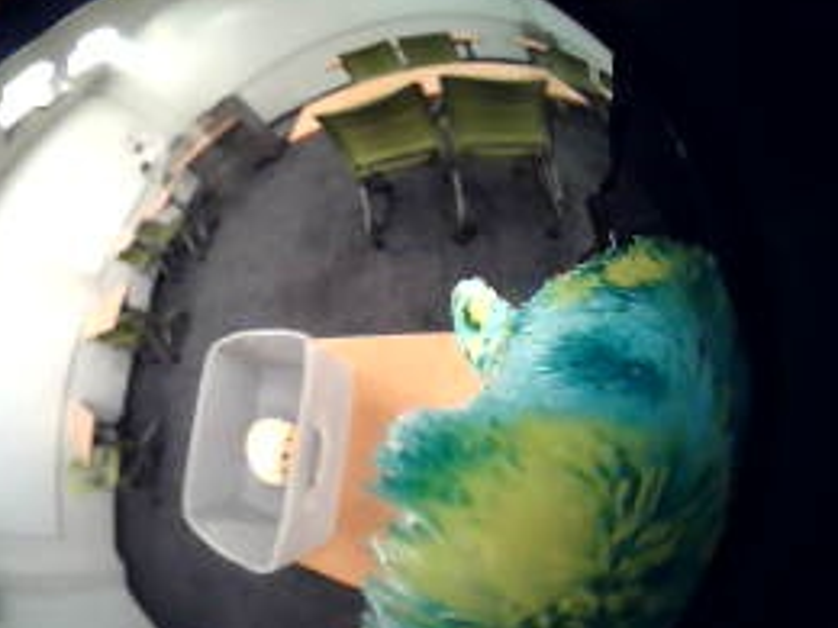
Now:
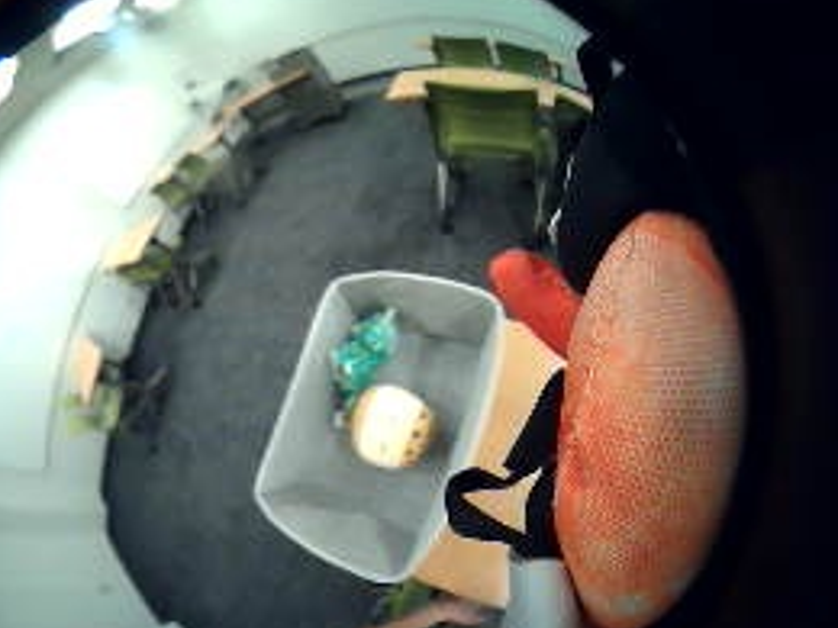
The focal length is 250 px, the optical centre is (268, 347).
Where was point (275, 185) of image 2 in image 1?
[228, 234]
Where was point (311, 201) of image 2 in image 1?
[260, 244]
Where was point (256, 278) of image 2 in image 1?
[222, 326]
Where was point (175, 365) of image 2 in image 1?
[165, 418]
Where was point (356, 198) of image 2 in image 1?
[298, 233]
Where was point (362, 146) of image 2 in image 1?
[299, 181]
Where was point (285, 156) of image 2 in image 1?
[233, 204]
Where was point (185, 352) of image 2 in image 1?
[170, 405]
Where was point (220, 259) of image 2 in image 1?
[191, 313]
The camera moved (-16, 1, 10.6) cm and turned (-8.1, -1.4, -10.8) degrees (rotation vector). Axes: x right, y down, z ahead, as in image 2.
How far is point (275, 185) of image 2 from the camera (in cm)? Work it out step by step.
Match in image 1: (228, 234)
Lens distortion: too large to triangulate
Depth by eye ~ 210.0 cm
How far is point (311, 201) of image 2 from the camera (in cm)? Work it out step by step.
Match in image 1: (260, 244)
Lens distortion: too large to triangulate
Depth by eye ~ 175.9 cm
